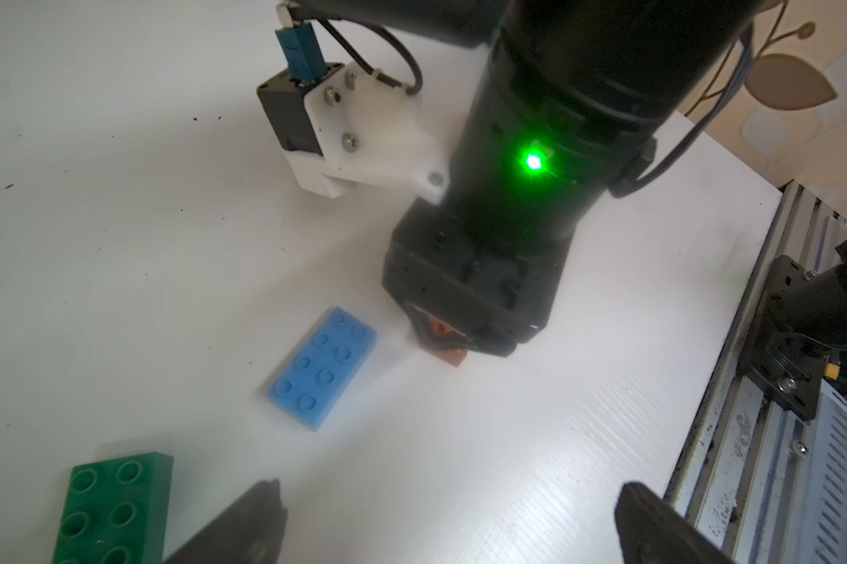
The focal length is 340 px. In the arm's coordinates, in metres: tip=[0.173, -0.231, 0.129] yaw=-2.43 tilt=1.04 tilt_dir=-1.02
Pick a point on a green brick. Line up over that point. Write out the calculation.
Green brick: at (109, 531)
Spot straight below the gripper: (396, 515)
Gap right in the image ≈ -0.124 m
Gap up in the image ≈ -0.008 m
Image right, in the arm's axes = (cos(yaw), sin(yaw)) = (cos(-2.43), sin(-2.43)) = (-0.757, -0.653)
Image up, in the arm's axes = (-sin(yaw), cos(yaw)) = (0.653, -0.757)
Move = gap right × image right + gap up × image up = -0.124 × (-0.757, -0.653) + (-0.008) × (0.653, -0.757) = (0.089, 0.087) m
New position = tip + move = (0.173, -0.231) + (0.089, 0.087) = (0.262, -0.144) m
Distance to move = √(0.089² + 0.087²) = 0.124 m
Lined up already (within 0.02 m)? 0.124 ≥ 0.02, so no
